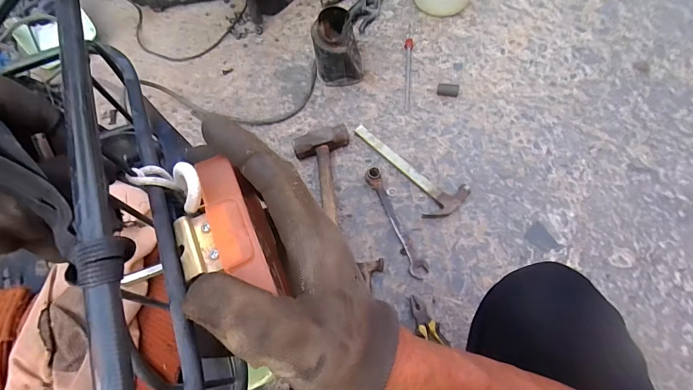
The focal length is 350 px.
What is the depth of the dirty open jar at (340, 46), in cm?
95.1
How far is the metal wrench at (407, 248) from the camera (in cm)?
81.3
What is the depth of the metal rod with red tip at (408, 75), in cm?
99.0
